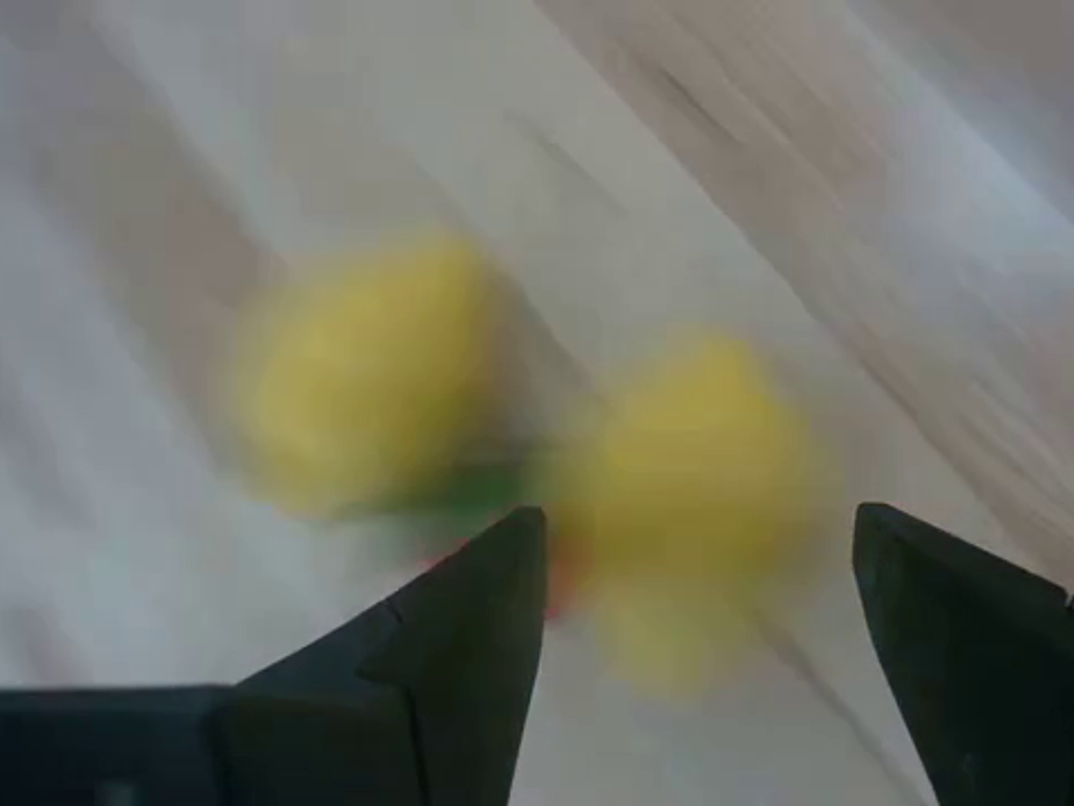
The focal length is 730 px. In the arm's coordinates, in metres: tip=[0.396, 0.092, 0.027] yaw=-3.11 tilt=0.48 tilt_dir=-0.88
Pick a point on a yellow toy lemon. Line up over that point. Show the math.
Yellow toy lemon: at (688, 473)
Where the gripper would land: (741, 507)
Gap right in the picture ~ -0.010 m
Gap up in the picture ~ 0.006 m
Picture right, in the arm's axes = (cos(yaw), sin(yaw)) = (cos(-3.11), sin(-3.11)) = (-1.000, -0.032)
Picture up, in the arm's axes = (-sin(yaw), cos(yaw)) = (0.032, -1.000)
Move = gap right * picture right + gap up * picture up = -0.010 * (-1.000, -0.032) + 0.006 * (0.032, -1.000) = (0.010, -0.006) m
Goal = tip + move = (0.396, 0.092) + (0.010, -0.006) = (0.406, 0.086) m
Distance to move = sqrt(0.010**2 + (-0.006)**2) = 0.012 m
Lined up to begin with (within 0.02 m)? 0.012 < 0.02, so yes
